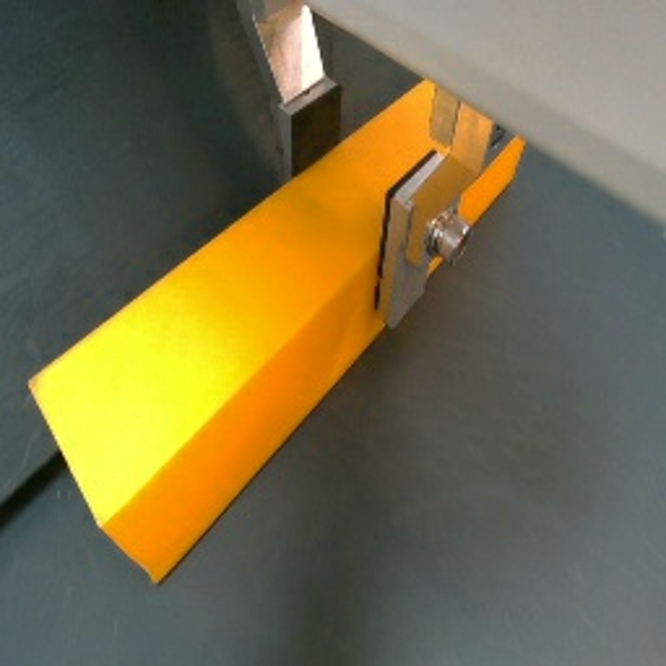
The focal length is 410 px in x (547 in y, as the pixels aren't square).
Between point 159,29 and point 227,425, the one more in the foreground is point 227,425.
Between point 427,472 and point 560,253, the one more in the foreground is point 427,472.
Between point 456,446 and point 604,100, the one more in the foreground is point 604,100.
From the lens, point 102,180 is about 5.1 inches away.
